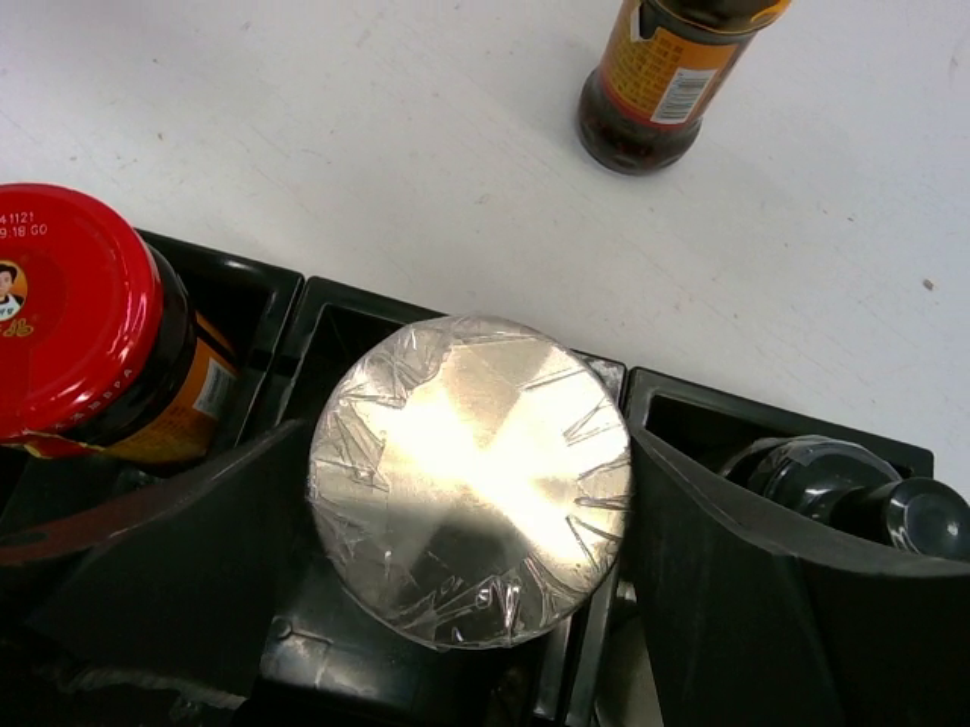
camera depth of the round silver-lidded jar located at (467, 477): 0.12 meters
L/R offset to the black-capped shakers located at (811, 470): 0.10 meters right
